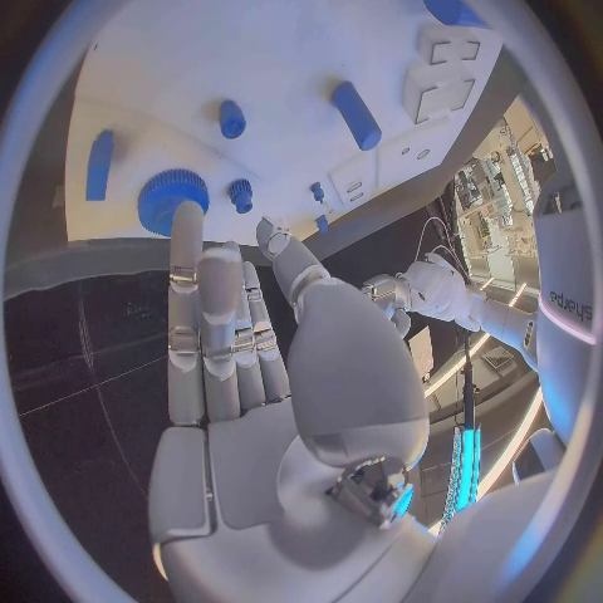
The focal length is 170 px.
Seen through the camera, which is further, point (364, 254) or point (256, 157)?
point (364, 254)

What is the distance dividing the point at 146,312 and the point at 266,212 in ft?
2.162

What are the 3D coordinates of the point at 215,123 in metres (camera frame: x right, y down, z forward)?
(-0.047, -0.083, 0.072)

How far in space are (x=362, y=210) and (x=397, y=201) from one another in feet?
0.439

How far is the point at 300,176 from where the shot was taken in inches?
6.64

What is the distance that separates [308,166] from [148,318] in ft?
2.410

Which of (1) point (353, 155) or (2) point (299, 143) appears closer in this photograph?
(2) point (299, 143)

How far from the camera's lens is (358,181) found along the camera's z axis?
0.209 meters

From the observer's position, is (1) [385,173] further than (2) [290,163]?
Yes

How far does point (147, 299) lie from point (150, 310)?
39 mm

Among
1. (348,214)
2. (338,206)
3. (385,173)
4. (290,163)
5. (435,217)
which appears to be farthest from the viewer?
(435,217)

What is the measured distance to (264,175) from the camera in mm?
142

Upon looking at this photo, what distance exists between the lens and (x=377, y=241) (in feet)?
2.332

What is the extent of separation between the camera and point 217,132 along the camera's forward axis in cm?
7.8

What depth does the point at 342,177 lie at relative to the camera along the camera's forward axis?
0.188 metres

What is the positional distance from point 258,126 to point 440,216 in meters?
0.897

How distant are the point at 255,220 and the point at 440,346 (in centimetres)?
155.4

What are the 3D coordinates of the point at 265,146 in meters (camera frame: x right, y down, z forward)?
(-0.023, -0.095, 0.108)

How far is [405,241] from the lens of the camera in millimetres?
659

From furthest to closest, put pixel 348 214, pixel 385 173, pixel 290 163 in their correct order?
pixel 348 214, pixel 385 173, pixel 290 163

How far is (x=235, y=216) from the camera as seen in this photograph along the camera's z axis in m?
0.187

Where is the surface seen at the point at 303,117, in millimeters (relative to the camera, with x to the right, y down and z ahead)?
(5, -106, 94)

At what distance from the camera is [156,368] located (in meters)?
0.519
